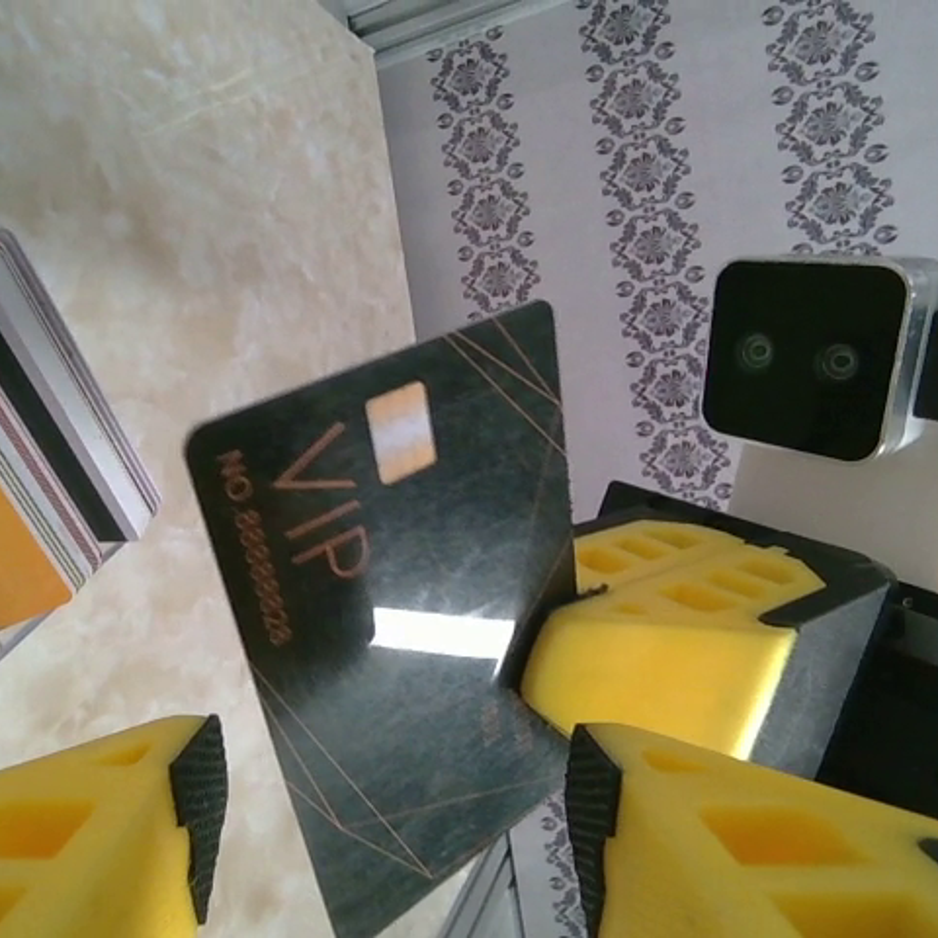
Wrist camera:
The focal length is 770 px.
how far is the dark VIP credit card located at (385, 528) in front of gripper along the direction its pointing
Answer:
0.014 meters
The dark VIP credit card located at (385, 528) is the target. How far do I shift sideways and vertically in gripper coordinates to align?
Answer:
left: 0.002 meters / up: 0.024 meters
